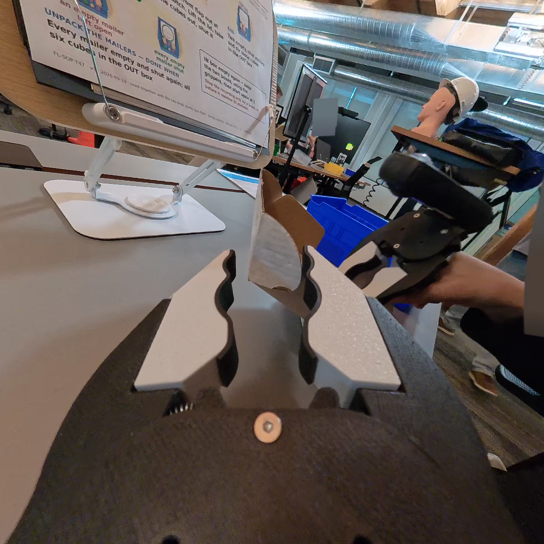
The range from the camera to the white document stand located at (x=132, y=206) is 349 millimetres.
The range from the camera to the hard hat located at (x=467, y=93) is 1416 millimetres.
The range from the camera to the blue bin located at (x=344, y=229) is 453 millimetres.
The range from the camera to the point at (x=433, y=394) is 60 millimetres.
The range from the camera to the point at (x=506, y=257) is 1816 millimetres.
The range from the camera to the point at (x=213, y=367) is 67 millimetres.
